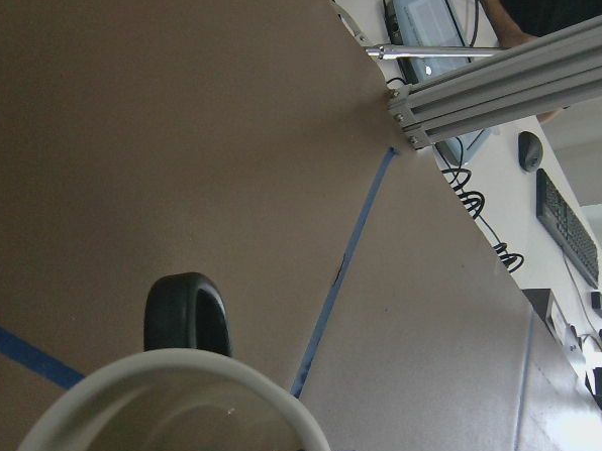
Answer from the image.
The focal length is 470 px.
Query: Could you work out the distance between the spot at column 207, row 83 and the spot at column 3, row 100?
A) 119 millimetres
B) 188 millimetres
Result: A
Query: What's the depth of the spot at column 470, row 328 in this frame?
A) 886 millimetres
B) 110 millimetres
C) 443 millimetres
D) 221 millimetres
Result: C
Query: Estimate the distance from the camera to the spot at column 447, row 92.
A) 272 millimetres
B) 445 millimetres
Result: B
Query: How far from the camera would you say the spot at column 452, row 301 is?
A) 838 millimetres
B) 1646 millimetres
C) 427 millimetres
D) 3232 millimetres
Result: C
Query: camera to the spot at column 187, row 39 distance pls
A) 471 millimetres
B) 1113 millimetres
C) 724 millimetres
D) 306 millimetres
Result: D
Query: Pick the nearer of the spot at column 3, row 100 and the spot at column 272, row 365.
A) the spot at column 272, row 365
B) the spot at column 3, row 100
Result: B
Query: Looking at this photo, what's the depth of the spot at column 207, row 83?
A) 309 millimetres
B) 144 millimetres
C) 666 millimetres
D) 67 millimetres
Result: A
